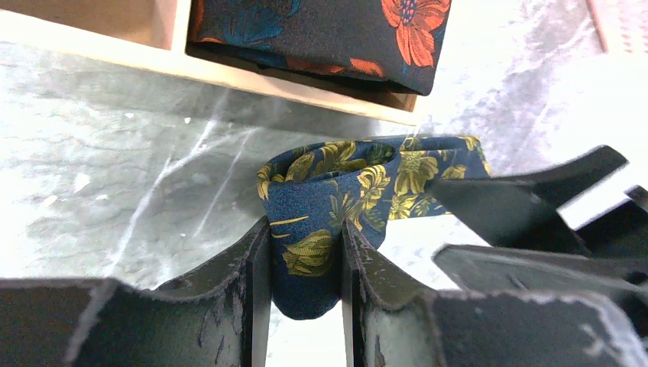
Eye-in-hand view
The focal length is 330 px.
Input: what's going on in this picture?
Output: a black gripper is pinching a dark blue cloth with a yellow floral pattern over a marbled surface, next to a light wooden box holding another folded floral cloth.
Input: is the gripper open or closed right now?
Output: closed on some fabric
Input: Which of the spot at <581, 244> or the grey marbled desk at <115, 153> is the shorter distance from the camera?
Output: the grey marbled desk at <115, 153>
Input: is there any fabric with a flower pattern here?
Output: yes, there's floral fabric in view.
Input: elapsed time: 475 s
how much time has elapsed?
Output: 475 seconds have elapsed.
